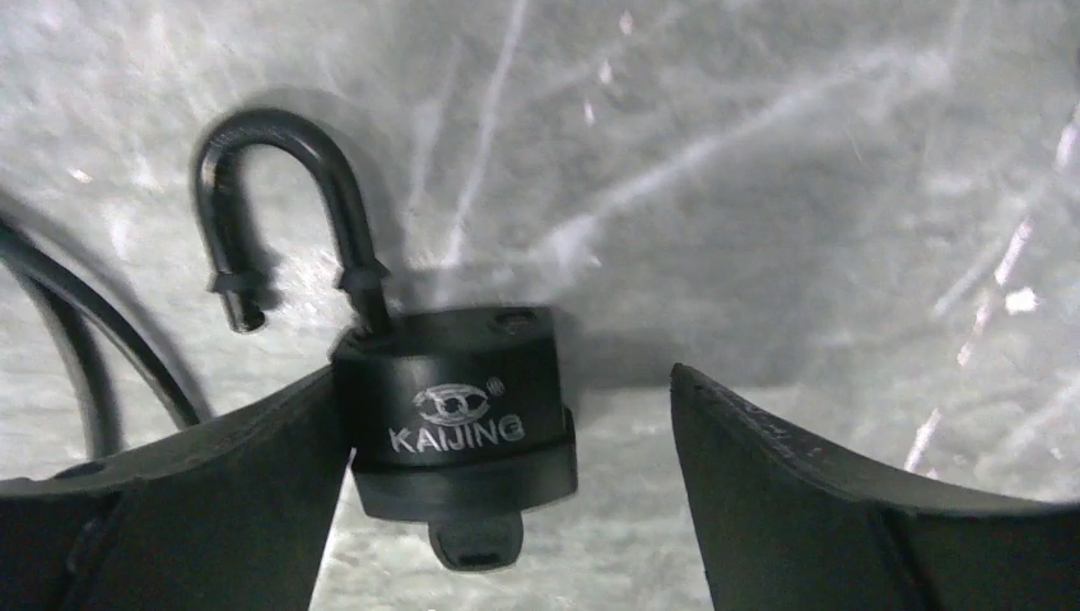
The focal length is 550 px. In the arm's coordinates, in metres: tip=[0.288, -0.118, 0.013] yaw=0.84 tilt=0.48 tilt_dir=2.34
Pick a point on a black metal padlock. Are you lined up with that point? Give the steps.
Black metal padlock: pixel (459, 420)
Where the gripper would land: (516, 373)
Gap right in the picture ≈ -0.013 m
Gap up in the picture ≈ 0.002 m
Picture right, in the arm's axes = (cos(yaw), sin(yaw)) = (cos(0.84), sin(0.84)) = (0.667, 0.745)
Picture up, in the arm's axes = (-sin(yaw), cos(yaw)) = (-0.745, 0.667)
Move = gap right × picture right + gap up × picture up = -0.013 × (0.667, 0.745) + 0.002 × (-0.745, 0.667) = (-0.010, -0.008) m
Goal = tip + move = (0.288, -0.118) + (-0.010, -0.008) = (0.278, -0.126) m
Distance to move = √((-0.010)² + (-0.008)²) = 0.013 m
Lined up (within 0.02 m)? 0.013 < 0.02, so yes
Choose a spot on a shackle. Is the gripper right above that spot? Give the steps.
Shackle: pixel (275, 127)
Where the gripper would land: (516, 373)
Gap right in the picture ≈ -0.052 m
Gap up in the picture ≈ 0.064 m
Picture right, in the arm's axes = (cos(yaw), sin(yaw)) = (cos(0.84), sin(0.84)) = (0.667, 0.745)
Picture up, in the arm's axes = (-sin(yaw), cos(yaw)) = (-0.745, 0.667)
Move = gap right × picture right + gap up × picture up = -0.052 × (0.667, 0.745) + 0.064 × (-0.745, 0.667) = (-0.082, 0.004) m
Goal = tip + move = (0.288, -0.118) + (-0.082, 0.004) = (0.206, -0.114) m
Distance to move = √((-0.082)² + 0.004²) = 0.082 m
Lined up (within 0.02 m)? 0.082 ≥ 0.02, so no
